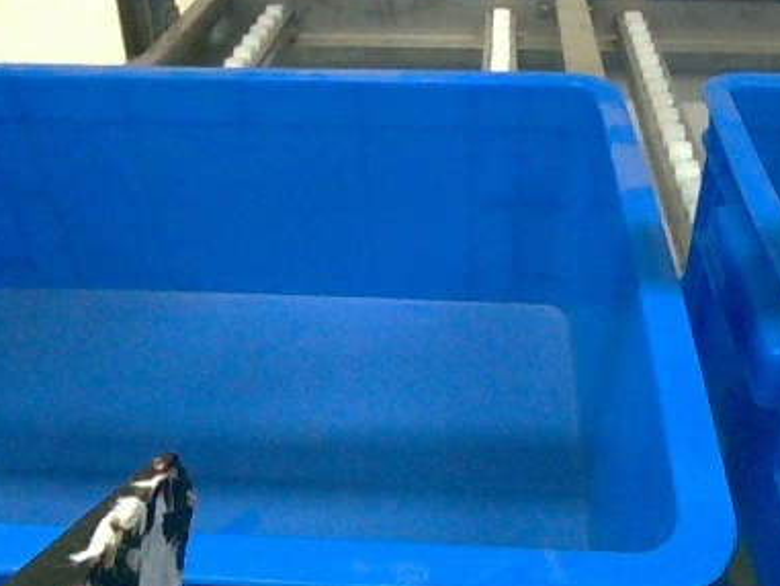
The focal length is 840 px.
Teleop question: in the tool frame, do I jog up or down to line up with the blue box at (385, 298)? down
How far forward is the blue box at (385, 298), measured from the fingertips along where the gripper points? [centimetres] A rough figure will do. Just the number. 39
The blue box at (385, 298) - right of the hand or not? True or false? False.
